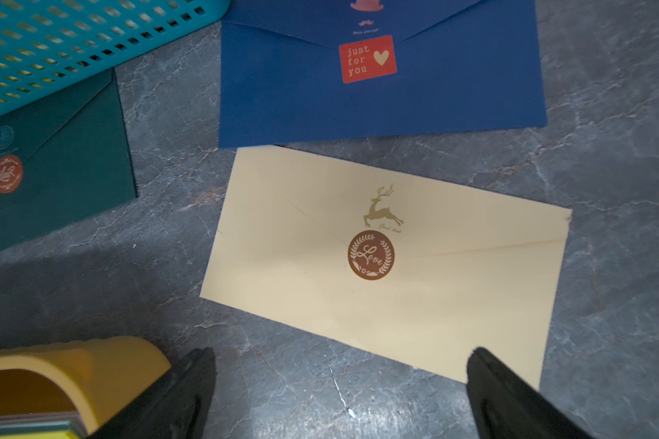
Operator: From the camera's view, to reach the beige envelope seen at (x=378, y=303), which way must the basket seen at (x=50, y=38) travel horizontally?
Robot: Right.
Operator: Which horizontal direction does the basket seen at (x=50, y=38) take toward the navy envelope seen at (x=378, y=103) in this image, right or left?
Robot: Right.
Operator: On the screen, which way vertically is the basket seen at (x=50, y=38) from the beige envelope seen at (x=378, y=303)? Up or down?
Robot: Up.
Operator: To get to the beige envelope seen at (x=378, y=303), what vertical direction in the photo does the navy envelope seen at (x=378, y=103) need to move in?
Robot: Down.
